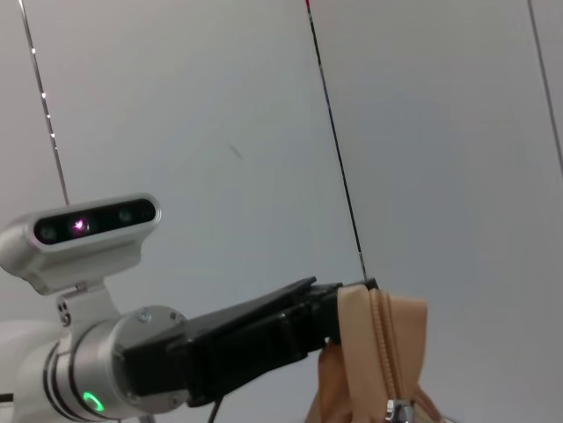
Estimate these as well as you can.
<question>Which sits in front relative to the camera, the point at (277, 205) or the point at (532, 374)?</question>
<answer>the point at (532, 374)</answer>
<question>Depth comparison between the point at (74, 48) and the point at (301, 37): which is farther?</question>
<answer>the point at (301, 37)</answer>
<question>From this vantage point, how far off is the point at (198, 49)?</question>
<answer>77.2 centimetres</answer>
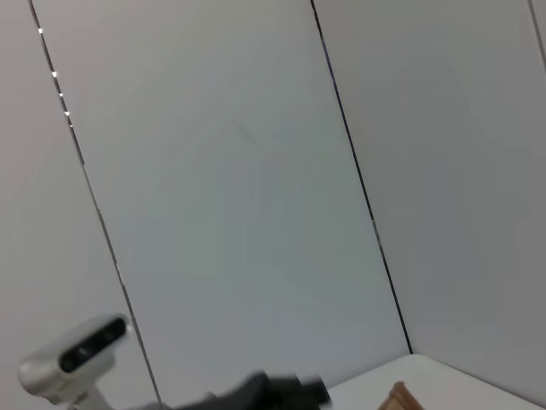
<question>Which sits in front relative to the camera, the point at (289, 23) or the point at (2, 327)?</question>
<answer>the point at (2, 327)</answer>
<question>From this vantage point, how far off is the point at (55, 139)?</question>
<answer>74.4 centimetres</answer>
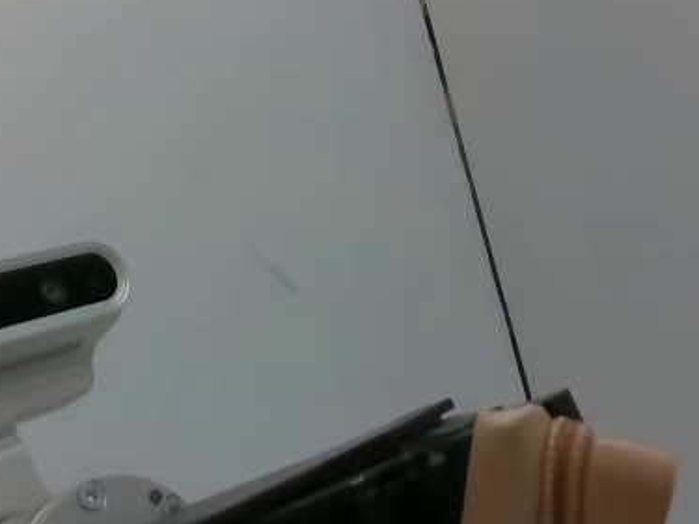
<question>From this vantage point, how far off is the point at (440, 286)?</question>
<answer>85.9 centimetres</answer>
